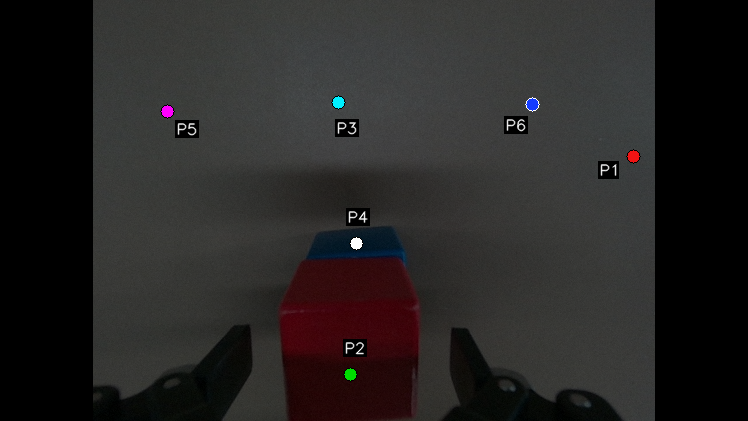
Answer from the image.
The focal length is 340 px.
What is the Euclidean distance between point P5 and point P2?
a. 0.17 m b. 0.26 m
a. 0.17 m
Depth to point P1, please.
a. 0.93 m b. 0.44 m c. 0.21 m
c. 0.21 m
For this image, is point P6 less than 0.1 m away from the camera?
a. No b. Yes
a. No
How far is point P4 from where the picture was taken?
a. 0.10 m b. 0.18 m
b. 0.18 m
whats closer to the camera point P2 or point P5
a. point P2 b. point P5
a. point P2
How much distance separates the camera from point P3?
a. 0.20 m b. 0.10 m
a. 0.20 m
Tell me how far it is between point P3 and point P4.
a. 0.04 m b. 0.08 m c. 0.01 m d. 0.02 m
b. 0.08 m
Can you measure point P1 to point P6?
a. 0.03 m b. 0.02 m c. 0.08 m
c. 0.08 m
